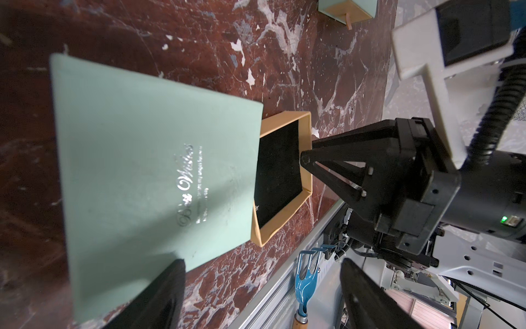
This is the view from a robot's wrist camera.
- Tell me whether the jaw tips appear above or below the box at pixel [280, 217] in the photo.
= below
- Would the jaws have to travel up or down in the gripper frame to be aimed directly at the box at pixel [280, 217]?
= down
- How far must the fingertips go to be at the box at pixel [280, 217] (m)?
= 0.090
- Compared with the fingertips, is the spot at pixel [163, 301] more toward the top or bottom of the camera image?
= bottom
